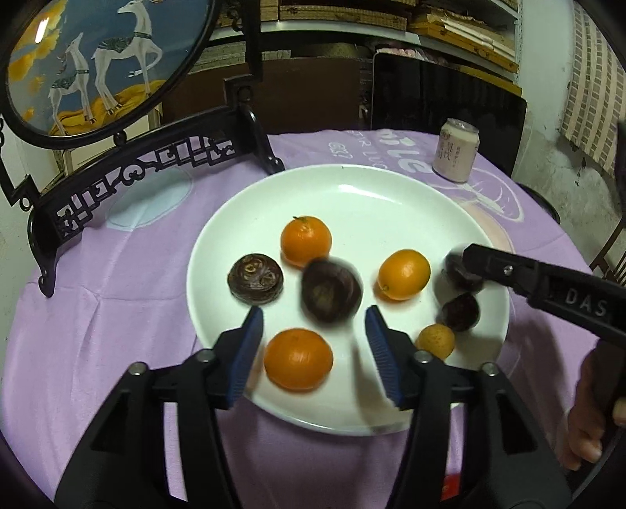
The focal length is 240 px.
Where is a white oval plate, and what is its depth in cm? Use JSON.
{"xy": [352, 192], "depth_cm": 25.8}
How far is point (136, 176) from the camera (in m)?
0.25
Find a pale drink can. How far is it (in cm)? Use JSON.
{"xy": [456, 150], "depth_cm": 28.6}
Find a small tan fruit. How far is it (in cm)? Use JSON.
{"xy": [434, 340], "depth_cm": 12.8}
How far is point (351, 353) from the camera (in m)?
0.15
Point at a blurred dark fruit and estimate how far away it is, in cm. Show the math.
Position in the image: (331, 290)
Endpoints: (331, 259), (331, 324)
Size in pixels = 324 - 259 = 65 px
Actual size ≈ 4.1 cm
Depth = focal length * actual size / size in pixels = 240 * 4.1 / 65 = 15.1 cm
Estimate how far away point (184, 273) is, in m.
0.20
